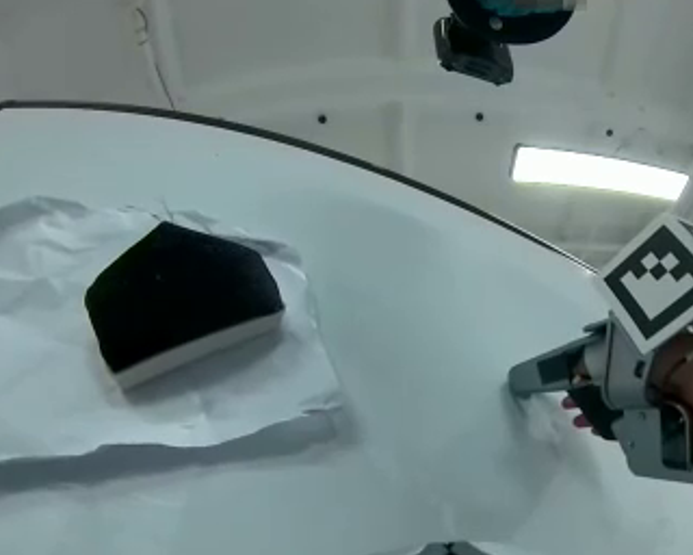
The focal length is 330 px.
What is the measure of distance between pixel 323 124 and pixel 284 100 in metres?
0.31

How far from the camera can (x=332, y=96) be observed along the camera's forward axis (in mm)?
2285

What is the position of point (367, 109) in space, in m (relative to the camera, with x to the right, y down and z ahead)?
(0.101, -1.181, 2.330)

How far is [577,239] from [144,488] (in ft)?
11.15

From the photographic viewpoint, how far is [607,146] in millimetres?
2165

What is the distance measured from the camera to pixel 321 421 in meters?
0.19

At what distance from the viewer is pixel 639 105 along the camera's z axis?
1894mm

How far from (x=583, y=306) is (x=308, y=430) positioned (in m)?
0.49

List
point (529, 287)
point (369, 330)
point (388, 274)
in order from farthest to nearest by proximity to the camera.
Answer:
point (529, 287) > point (388, 274) > point (369, 330)

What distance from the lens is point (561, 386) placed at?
194 mm

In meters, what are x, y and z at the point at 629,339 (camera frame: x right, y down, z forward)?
(0.158, 0.026, 0.139)

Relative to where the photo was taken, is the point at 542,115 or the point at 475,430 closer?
the point at 475,430

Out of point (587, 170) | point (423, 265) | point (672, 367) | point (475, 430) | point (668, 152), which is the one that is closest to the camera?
point (672, 367)

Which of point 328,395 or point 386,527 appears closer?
point 386,527

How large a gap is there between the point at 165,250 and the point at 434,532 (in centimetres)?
23.3

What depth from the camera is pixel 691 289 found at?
0.11 metres

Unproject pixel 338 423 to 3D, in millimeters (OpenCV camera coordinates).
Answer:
(-8, 89, 191)

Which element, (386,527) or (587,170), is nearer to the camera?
(386,527)

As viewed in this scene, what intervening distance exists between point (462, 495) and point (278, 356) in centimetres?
15.4

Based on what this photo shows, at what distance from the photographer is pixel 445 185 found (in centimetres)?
261.7

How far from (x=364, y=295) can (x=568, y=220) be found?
304.3cm

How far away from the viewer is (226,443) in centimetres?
16.5

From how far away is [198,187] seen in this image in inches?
13.40
